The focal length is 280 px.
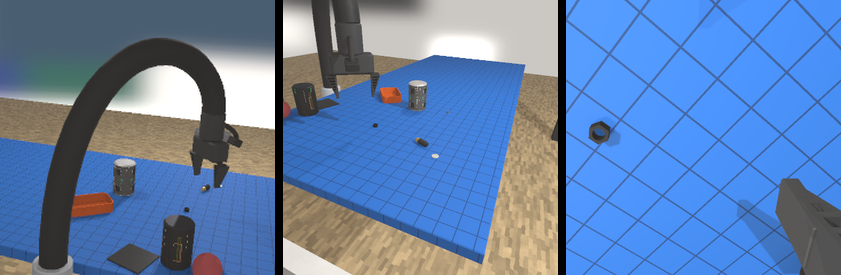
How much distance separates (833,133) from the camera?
0.864 feet

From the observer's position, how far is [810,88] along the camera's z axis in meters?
0.242

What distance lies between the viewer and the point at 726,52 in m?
0.219

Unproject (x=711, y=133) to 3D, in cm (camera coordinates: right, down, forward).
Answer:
(0.6, -0.4, 24.8)

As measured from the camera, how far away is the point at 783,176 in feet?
0.913

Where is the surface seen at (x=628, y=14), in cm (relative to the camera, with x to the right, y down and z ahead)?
(-5.4, -9.0, 19.7)

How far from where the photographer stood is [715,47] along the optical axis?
216mm

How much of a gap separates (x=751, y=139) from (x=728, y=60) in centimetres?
7.4

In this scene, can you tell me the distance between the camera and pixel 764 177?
10.87 inches

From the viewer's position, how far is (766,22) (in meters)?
0.213

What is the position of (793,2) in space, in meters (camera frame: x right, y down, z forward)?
(0.065, -0.098, 0.210)

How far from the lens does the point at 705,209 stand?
0.936 feet

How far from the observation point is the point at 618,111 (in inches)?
9.00
